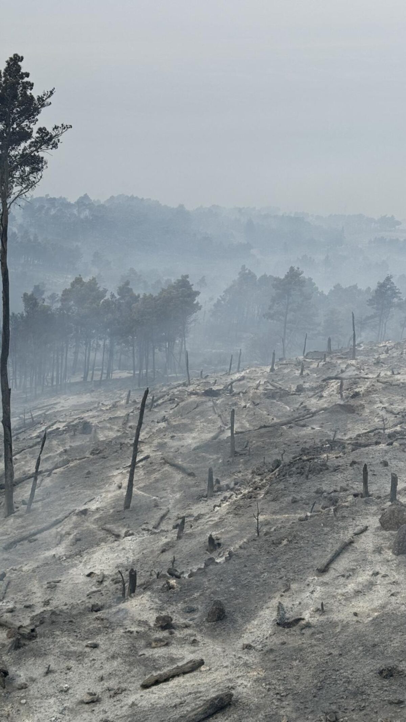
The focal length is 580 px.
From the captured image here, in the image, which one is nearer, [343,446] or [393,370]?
[343,446]

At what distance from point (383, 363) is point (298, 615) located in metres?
40.5

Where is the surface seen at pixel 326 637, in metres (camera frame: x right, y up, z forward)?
(2.81, -6.29, 13.08)

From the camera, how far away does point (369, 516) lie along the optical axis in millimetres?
19266

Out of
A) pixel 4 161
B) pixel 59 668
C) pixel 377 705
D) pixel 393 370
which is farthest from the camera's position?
pixel 393 370

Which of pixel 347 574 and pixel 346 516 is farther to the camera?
pixel 346 516

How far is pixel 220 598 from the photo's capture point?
1611cm

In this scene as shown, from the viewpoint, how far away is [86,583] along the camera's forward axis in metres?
19.1

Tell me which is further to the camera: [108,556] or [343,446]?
[343,446]

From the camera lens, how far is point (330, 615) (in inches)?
553

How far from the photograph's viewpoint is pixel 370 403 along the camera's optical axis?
35.9 metres

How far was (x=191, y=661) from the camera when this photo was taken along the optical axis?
42.7ft

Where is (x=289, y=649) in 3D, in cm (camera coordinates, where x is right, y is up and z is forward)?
(194, -649, 1297)

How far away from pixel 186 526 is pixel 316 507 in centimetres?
516

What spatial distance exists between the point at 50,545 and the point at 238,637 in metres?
11.8

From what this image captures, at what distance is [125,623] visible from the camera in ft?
50.7

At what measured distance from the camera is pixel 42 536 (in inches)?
963

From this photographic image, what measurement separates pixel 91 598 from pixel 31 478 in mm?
15739

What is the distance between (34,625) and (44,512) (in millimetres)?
11838

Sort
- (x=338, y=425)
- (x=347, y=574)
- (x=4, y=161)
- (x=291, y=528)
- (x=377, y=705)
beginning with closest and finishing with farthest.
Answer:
(x=377, y=705), (x=347, y=574), (x=291, y=528), (x=4, y=161), (x=338, y=425)

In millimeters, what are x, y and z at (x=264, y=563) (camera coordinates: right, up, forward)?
(1873, -6194, 17641)

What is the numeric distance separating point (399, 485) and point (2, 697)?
51.7ft

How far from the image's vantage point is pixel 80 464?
1303 inches
